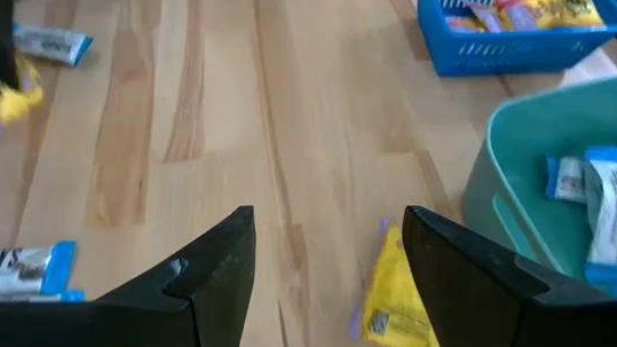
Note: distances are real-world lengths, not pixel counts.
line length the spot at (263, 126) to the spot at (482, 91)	0.195 m
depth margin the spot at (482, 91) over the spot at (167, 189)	0.052 m
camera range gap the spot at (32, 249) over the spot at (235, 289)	0.162 m
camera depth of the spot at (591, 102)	0.242 m
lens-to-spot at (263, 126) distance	0.306 m
